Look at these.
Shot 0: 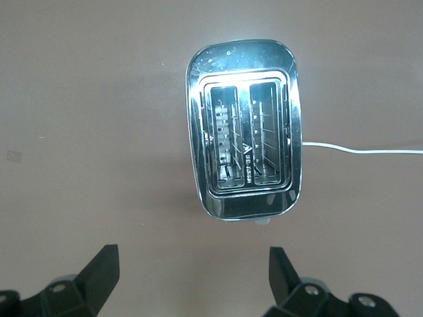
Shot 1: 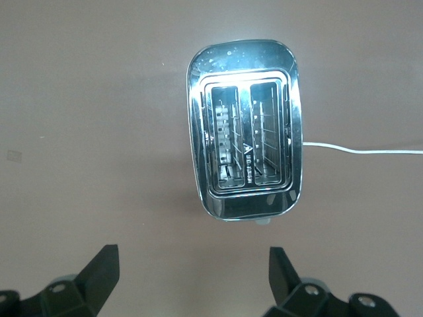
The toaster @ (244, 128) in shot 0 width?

15.4 cm

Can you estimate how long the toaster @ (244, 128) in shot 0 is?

24.5 cm

